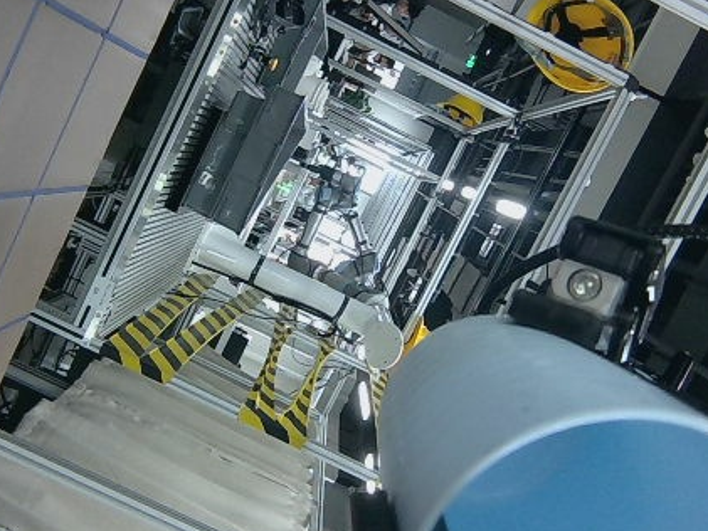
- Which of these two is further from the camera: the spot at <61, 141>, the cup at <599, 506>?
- The spot at <61, 141>, I'd say.
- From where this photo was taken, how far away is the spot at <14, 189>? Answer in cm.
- I'd estimate 98.0 cm.
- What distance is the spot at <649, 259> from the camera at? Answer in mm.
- The spot at <649, 259> sits about 211 mm away.
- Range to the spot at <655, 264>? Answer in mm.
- Approximately 214 mm.
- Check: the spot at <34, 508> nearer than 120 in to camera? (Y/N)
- Y
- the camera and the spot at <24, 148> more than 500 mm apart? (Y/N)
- Y
